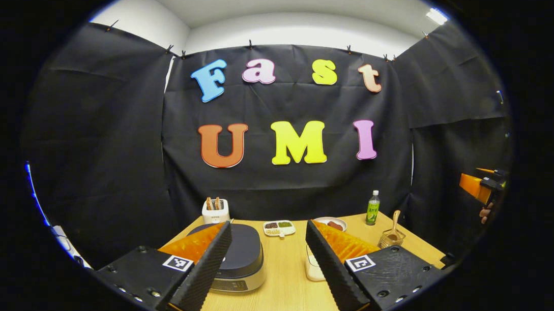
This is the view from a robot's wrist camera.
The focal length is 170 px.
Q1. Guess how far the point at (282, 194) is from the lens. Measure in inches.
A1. around 40.3 in

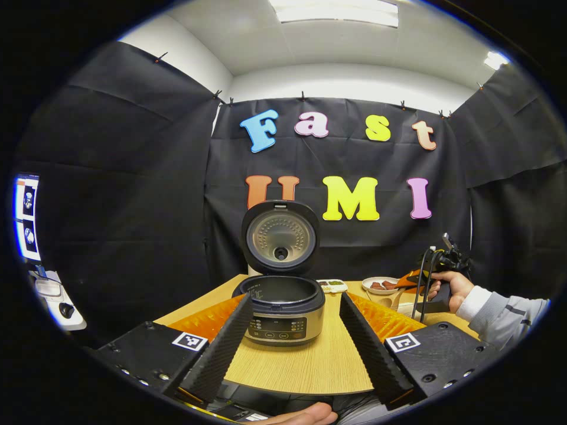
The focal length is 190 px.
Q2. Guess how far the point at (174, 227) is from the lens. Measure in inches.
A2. around 37.8 in

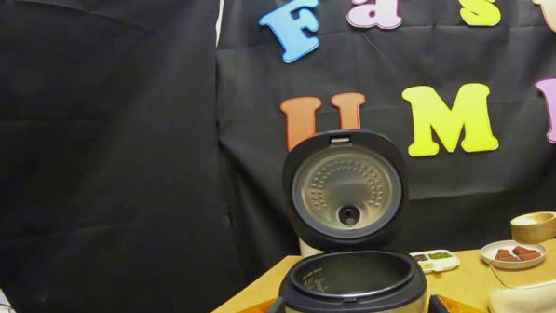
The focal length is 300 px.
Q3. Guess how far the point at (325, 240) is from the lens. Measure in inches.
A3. around 21.3 in

